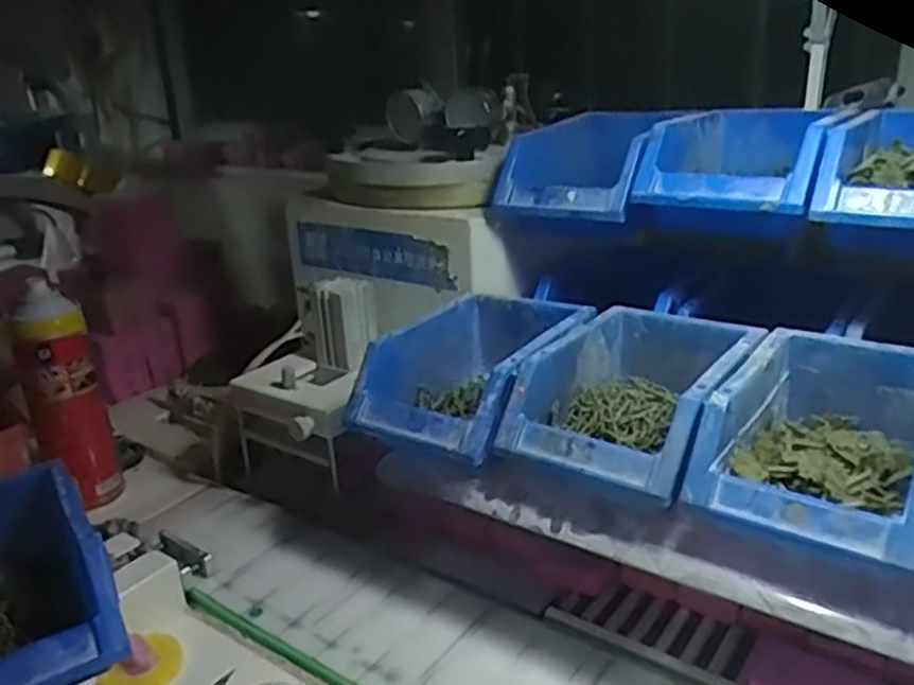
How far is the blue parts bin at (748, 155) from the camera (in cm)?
60.8
